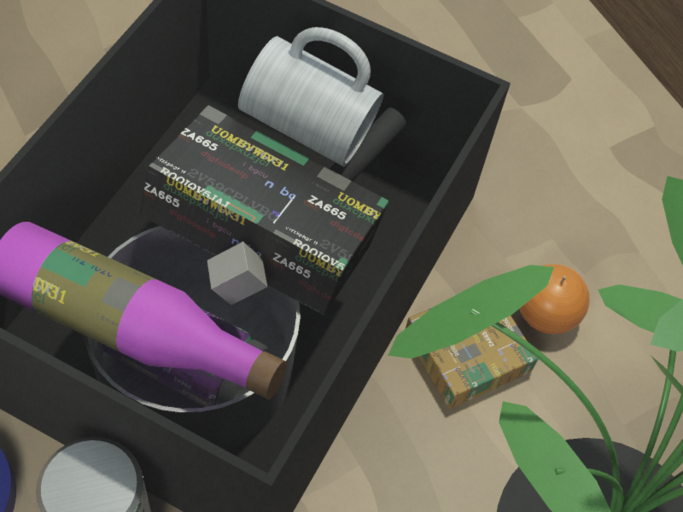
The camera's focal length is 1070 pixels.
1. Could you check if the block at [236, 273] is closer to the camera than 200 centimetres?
yes
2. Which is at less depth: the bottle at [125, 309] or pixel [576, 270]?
the bottle at [125, 309]
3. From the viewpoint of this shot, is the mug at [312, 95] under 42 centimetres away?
no
